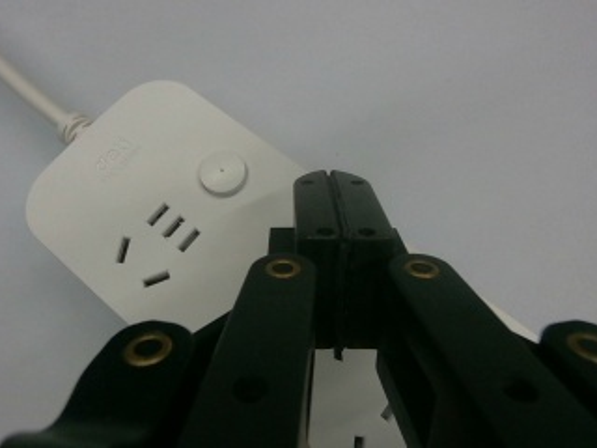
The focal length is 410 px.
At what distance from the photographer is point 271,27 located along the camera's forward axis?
18.4 cm

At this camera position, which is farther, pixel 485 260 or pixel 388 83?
pixel 388 83

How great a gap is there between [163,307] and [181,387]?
0.061m

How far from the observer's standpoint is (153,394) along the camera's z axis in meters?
0.052

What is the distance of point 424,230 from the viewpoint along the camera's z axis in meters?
0.152

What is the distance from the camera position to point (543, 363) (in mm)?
60

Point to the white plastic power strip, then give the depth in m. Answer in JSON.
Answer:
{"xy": [146, 224], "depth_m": 0.120}

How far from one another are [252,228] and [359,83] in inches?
3.60

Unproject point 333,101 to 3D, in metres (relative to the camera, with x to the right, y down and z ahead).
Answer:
(0.015, -0.052, 0.171)

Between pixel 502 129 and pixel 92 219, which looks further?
pixel 502 129

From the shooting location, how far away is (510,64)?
0.576ft

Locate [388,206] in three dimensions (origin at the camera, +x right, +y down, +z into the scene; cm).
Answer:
(3.5, -0.7, 15.5)

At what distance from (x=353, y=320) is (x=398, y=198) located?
0.267 ft

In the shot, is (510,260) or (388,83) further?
(388,83)

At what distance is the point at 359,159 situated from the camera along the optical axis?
6.37 inches

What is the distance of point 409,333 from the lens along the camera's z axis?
0.223 ft

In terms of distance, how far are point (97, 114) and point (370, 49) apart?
0.121 metres

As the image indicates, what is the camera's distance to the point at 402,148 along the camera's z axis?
0.163 m
